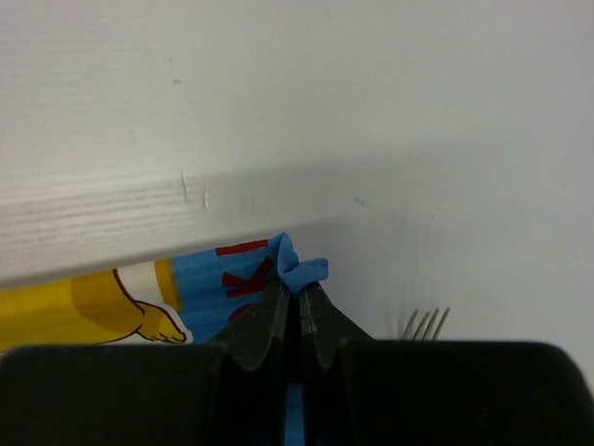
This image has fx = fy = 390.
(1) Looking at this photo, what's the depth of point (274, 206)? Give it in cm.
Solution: 21.8 centimeters
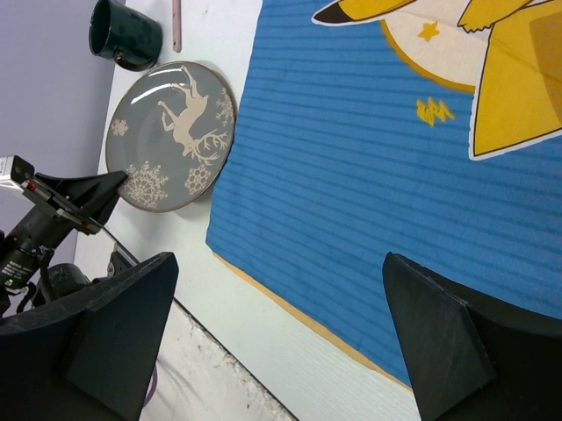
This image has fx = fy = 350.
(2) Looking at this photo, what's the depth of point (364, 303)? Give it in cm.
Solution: 30.6 centimeters
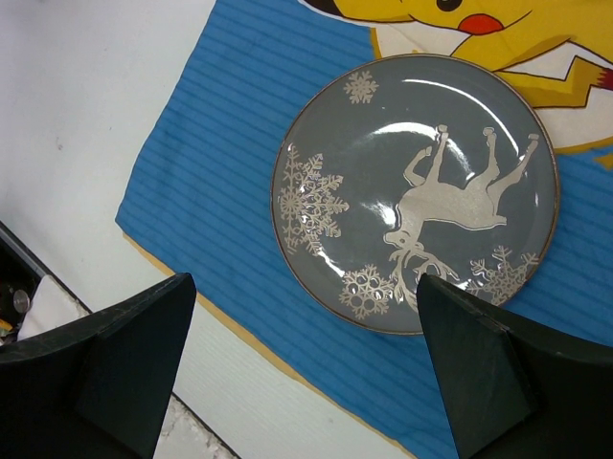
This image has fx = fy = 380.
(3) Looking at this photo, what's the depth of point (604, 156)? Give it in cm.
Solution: 25.1 centimeters
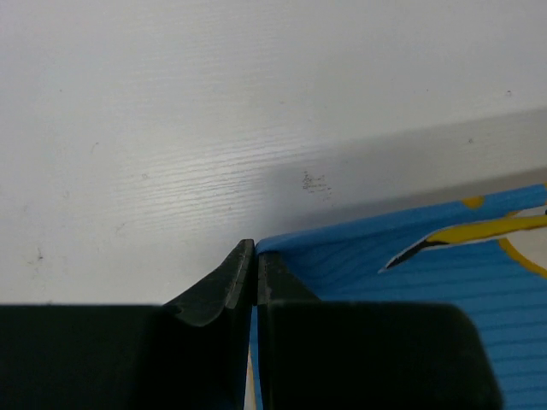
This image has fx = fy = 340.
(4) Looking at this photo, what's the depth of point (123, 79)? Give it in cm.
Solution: 21.7 centimeters
